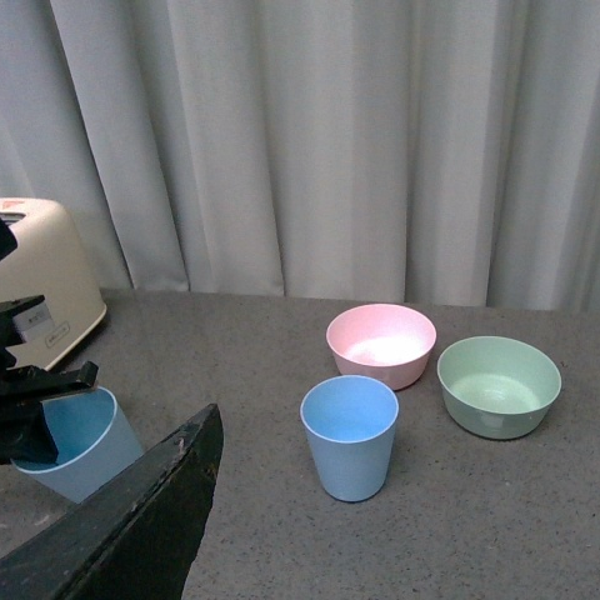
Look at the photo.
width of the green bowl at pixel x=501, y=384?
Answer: 116 millimeters
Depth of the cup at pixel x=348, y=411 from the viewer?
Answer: 435 millimeters
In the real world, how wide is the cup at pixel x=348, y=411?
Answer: 70 millimeters
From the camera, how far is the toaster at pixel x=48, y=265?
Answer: 533 millimeters
